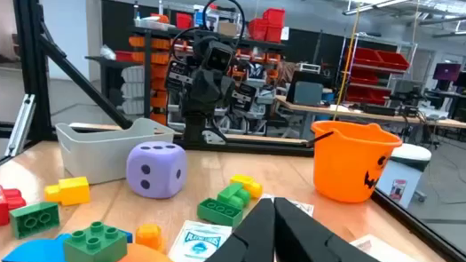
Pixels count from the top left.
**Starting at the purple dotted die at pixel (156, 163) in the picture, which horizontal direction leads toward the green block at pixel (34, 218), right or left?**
left

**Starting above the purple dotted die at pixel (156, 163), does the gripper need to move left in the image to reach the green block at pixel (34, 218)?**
yes

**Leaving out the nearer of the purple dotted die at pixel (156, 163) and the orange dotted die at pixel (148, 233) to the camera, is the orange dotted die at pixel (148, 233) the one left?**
no

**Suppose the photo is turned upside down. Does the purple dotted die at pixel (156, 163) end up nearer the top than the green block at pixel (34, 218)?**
no

